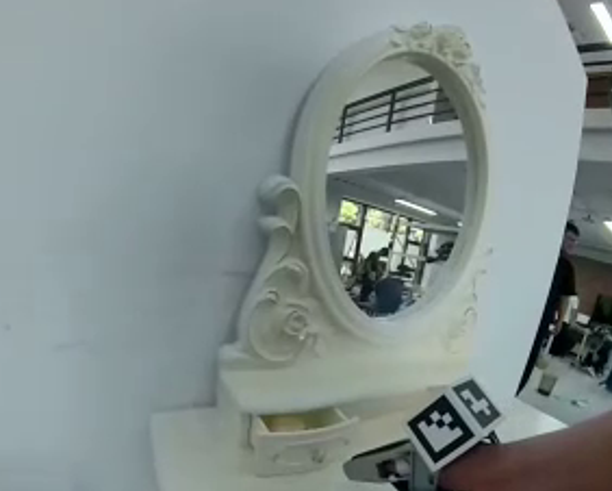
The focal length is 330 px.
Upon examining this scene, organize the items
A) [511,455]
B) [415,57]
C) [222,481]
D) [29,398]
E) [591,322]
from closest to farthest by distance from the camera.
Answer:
[511,455]
[222,481]
[29,398]
[415,57]
[591,322]

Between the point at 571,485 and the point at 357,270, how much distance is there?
58.5cm

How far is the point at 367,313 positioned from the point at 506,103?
0.78 m

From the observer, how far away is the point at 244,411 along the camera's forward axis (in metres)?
0.44

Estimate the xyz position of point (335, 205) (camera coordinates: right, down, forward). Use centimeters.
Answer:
(6.0, -8.4, 69.6)

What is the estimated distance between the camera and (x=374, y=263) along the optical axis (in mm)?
774

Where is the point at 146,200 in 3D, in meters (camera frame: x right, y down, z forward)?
(-0.256, -0.082, 0.525)

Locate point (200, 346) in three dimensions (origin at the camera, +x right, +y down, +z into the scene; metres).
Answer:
(-0.200, 0.180, 0.577)

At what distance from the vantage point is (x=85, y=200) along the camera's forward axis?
0.48m

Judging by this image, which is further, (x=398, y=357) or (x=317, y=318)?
(x=398, y=357)

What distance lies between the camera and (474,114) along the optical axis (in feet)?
2.72

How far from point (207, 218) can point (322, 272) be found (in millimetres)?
222

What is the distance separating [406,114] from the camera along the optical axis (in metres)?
0.80

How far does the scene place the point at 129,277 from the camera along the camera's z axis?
1.704 feet

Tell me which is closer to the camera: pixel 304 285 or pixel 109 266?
pixel 109 266

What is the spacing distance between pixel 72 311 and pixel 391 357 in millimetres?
675

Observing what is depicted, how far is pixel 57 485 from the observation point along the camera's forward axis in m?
0.44

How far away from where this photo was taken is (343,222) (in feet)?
2.35

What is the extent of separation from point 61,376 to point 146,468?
0.852 ft

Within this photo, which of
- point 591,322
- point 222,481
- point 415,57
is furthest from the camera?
point 591,322

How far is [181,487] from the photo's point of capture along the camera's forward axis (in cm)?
35.0

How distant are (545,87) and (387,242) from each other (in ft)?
3.12

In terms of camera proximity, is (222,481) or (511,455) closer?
(511,455)
